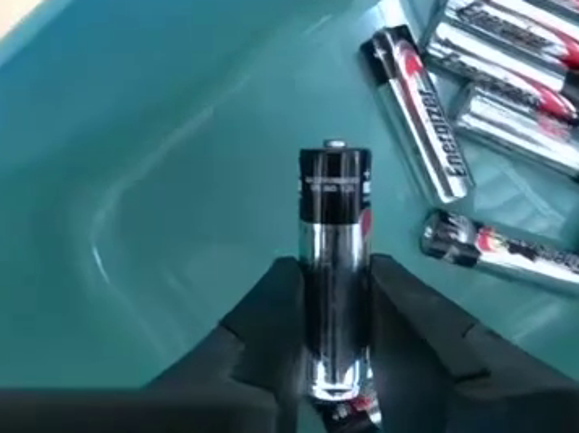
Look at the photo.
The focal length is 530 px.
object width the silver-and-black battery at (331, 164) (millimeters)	11
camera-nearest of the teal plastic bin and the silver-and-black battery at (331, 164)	silver-and-black battery
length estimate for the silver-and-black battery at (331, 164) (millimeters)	47
